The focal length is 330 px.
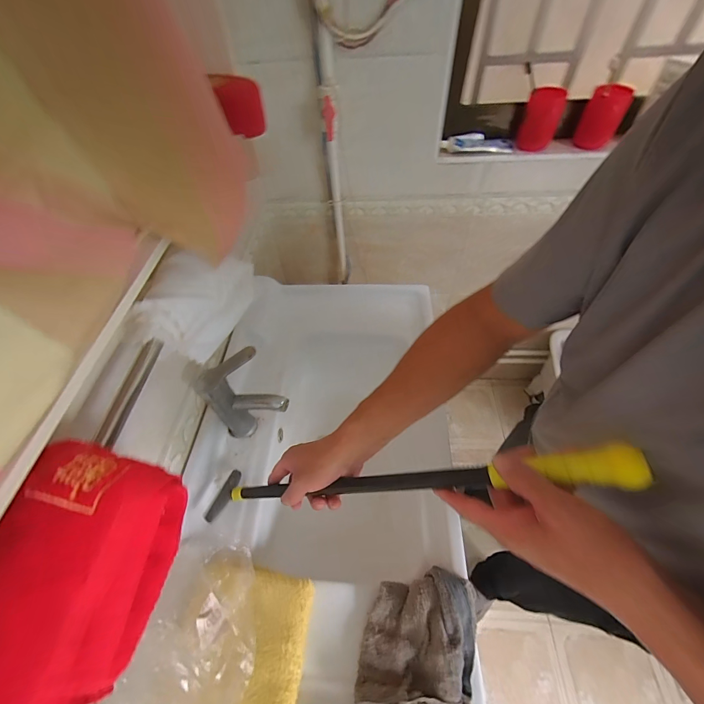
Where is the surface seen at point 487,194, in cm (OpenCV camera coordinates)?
(37.6, -43.9, 91.6)

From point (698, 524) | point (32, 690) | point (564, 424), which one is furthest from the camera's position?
point (564, 424)

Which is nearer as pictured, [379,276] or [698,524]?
[698,524]

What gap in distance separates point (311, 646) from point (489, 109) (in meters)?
1.173

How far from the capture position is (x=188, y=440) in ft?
1.869

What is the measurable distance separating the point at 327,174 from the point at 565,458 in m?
0.837

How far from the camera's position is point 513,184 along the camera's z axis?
89.8 centimetres

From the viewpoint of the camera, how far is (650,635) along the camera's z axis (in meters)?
0.200

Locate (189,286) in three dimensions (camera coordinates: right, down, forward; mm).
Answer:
(-195, -78, 391)

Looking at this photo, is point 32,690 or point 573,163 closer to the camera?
point 32,690

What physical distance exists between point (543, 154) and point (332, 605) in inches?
42.01

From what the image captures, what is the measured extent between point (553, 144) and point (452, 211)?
272 millimetres

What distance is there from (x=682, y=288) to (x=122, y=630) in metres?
0.449

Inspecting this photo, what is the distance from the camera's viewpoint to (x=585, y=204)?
0.882 ft

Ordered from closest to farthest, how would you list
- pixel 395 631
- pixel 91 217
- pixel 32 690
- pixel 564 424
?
pixel 32 690
pixel 91 217
pixel 564 424
pixel 395 631

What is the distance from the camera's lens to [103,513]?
0.237 m

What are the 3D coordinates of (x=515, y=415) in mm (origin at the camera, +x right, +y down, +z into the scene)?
(772, 300, 1546)

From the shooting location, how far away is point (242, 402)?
0.560 meters

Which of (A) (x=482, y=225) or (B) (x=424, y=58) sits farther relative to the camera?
(A) (x=482, y=225)

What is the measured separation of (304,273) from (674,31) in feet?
3.819

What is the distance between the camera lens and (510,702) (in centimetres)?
97.1

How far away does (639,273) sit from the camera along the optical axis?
23.0cm

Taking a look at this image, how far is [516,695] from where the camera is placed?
0.980m
